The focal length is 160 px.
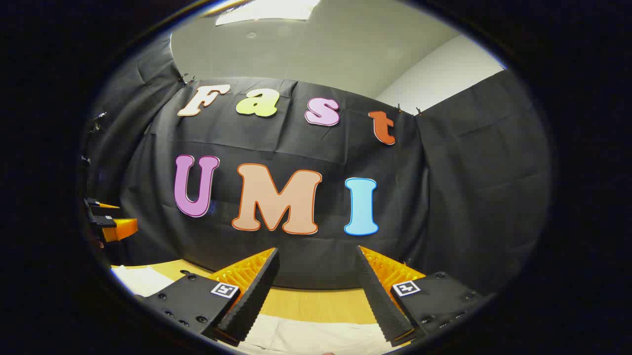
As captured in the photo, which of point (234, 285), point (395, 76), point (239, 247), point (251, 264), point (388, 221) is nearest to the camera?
point (234, 285)

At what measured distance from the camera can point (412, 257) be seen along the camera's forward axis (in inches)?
26.72

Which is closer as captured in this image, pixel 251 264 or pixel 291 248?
pixel 251 264

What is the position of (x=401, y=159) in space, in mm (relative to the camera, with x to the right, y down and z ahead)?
(509, -149, 853)

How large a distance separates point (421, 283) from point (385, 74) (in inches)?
94.31

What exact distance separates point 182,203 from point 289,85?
932 mm

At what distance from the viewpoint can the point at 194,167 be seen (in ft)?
1.745

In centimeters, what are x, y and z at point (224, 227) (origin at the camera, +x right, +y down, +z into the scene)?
(-38.5, 22.0, 55.8)

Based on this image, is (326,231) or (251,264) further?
(326,231)

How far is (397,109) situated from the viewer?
3.373 feet

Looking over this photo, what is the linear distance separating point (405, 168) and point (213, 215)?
1030mm

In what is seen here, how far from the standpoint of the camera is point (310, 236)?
649 mm

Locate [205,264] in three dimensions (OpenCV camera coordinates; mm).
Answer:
(-523, 442, 501)

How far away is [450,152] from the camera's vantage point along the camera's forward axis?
0.719 meters

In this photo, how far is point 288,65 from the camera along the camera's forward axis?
1.466 meters

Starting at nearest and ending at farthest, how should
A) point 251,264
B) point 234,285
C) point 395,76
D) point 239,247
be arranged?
point 234,285
point 251,264
point 239,247
point 395,76

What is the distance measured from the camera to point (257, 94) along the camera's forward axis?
0.724 meters

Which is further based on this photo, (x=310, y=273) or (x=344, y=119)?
(x=344, y=119)

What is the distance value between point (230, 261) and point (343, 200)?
622 mm

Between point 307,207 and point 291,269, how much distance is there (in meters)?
0.337

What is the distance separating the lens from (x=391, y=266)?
0.109m

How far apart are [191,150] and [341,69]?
6.581 feet

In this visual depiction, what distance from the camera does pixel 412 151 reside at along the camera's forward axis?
89.8 centimetres
